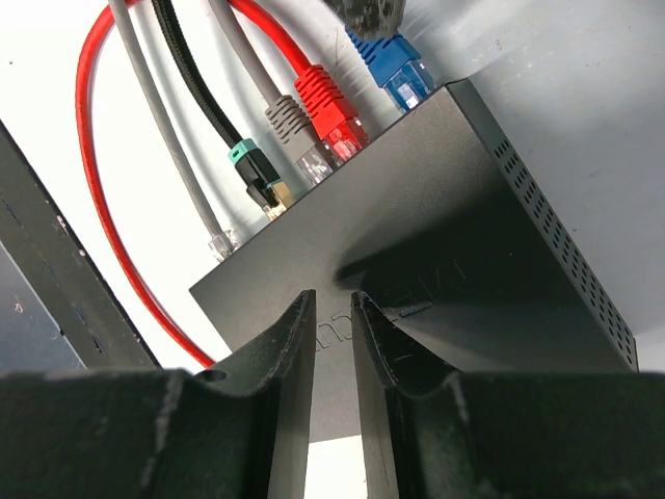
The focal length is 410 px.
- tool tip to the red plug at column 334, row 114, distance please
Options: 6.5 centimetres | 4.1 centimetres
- 6.5 centimetres
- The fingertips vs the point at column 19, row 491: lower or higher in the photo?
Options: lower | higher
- higher
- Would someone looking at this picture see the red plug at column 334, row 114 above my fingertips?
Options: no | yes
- yes
